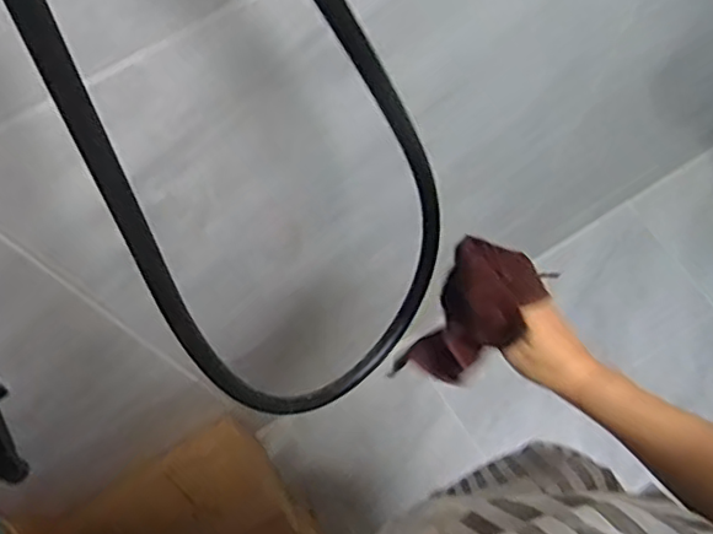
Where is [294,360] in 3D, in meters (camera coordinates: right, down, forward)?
(-0.098, 0.147, 1.135)

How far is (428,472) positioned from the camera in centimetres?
142.2

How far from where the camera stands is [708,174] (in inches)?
62.92

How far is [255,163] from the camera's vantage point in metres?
0.58

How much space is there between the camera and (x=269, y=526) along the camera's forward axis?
1194 mm

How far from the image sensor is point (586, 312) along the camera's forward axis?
1.52 m

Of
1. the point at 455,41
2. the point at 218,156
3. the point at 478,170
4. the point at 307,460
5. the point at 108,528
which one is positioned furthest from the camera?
the point at 307,460

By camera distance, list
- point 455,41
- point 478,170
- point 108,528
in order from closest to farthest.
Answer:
point 455,41
point 478,170
point 108,528

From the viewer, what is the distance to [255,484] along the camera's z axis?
1187mm

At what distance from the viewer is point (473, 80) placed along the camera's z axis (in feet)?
2.96

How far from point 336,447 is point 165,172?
992mm

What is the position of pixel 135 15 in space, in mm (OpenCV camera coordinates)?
(-116, -132, 378)

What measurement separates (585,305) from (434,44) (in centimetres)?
83.6

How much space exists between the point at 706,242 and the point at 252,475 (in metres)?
1.11

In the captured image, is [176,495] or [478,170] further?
[176,495]

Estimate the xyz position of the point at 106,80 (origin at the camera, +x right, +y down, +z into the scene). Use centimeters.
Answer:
(-14.0, -10.4, 40.2)

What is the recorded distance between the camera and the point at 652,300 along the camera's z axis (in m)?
1.54

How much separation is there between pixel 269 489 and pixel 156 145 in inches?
33.22

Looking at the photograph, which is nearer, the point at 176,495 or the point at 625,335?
the point at 176,495

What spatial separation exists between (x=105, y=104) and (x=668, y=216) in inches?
57.86

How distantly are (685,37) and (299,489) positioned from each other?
44.55 inches

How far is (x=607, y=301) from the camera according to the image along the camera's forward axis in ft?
5.02

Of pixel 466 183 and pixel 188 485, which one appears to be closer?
pixel 466 183
